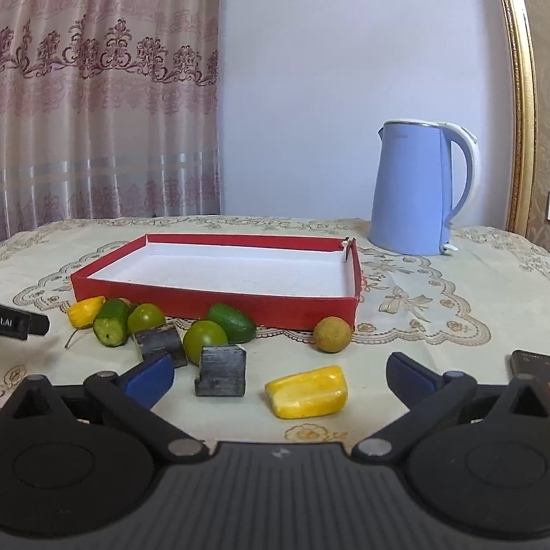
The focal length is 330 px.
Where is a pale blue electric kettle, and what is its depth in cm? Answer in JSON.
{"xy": [414, 214], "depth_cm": 49.8}
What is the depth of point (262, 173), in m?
1.357
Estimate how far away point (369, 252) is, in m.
0.515
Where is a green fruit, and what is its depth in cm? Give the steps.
Location: (240, 330)
Endpoints: (215, 304), (249, 340)
Size in pixels = √((249 − 215)² + (340 − 304)²) = 50 px
Real size ≈ 4.1 cm
Distance from the camera = focal length × real size ÷ size in pixels = 330 × 4.1 ÷ 50 = 27.1 cm
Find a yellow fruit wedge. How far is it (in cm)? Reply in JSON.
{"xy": [315, 393], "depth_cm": 18.4}
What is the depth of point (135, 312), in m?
0.255
